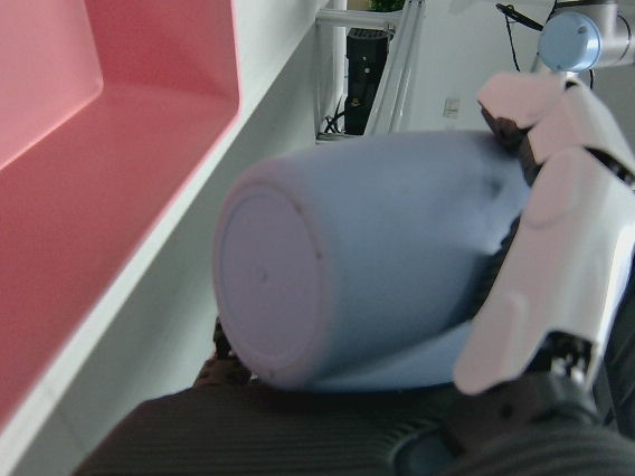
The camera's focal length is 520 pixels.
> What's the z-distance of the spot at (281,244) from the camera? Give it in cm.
11.6 cm from the camera.
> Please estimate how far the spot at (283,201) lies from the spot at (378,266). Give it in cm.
Just about 2.5 cm.
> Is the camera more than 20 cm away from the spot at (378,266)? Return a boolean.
false
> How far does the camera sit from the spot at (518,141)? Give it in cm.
I'd estimate 13.4 cm.
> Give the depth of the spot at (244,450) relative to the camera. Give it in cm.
It's about 8.8 cm away.
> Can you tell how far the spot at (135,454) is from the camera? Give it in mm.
About 84 mm from the camera.
